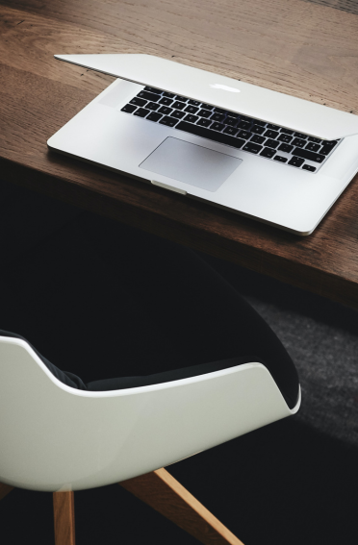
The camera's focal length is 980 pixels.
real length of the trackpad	0.1 metres
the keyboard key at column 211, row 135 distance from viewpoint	1.2 metres
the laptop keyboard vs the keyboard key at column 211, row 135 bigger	the laptop keyboard
